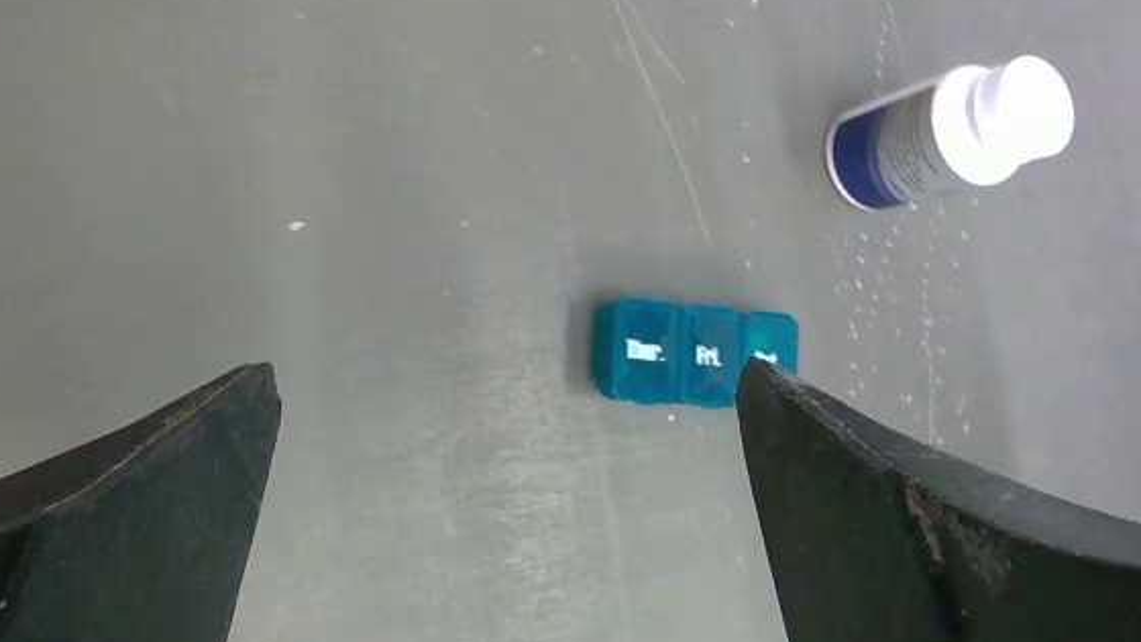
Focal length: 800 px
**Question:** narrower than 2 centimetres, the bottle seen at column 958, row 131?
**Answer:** no

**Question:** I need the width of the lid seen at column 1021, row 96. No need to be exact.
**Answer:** 4 centimetres

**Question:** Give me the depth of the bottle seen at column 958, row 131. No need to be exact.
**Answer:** 32 centimetres

